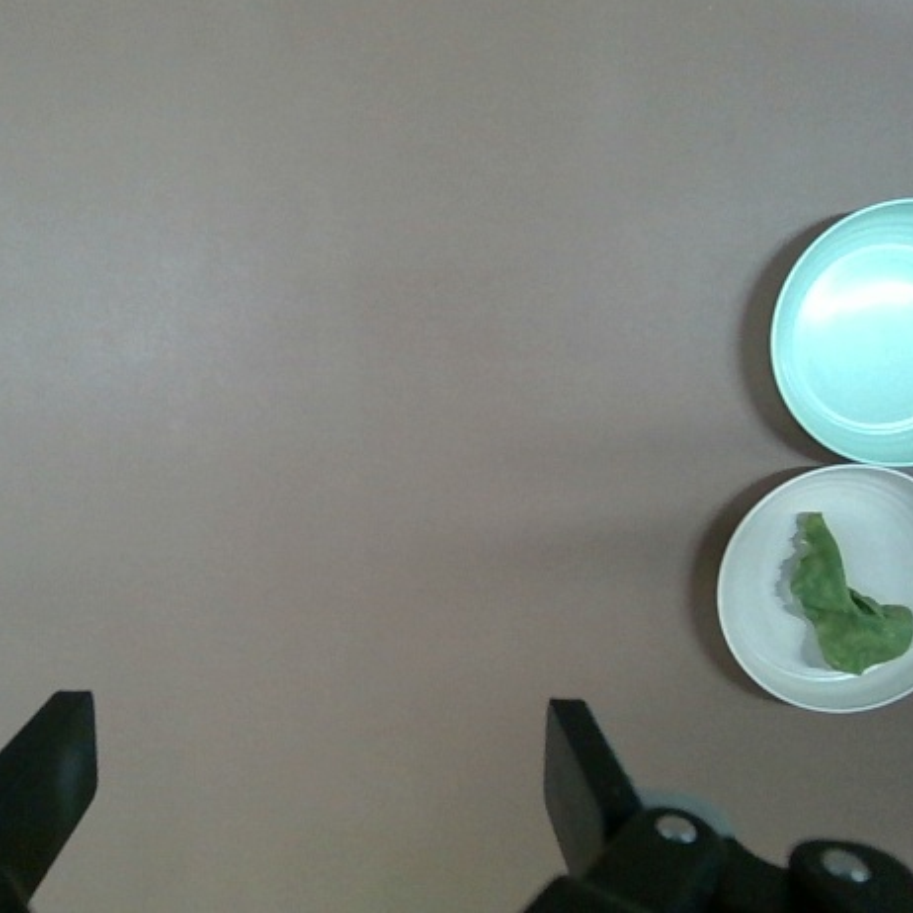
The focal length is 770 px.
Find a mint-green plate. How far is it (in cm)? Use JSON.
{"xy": [884, 321], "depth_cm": 58.0}
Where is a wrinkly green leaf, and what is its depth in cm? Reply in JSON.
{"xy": [862, 635], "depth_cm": 59.1}
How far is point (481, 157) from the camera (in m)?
0.583
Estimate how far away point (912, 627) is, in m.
0.595
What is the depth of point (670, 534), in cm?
60.9
